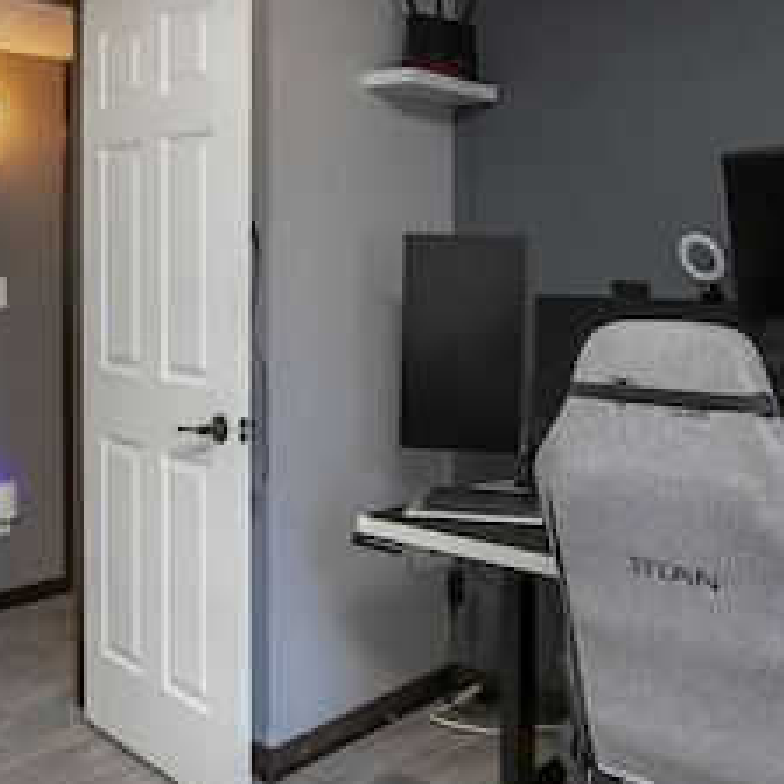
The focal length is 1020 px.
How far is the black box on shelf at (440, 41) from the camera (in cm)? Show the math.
Endpoints: (402, 47), (478, 48)
Real size ≈ 22.5 cm
Size in pixels = √((478 - 402)² + (48 - 47)²) = 76 px
Depth = focal length × real size / size in pixels = 1020 × 22.5 / 76 = 302.0 cm
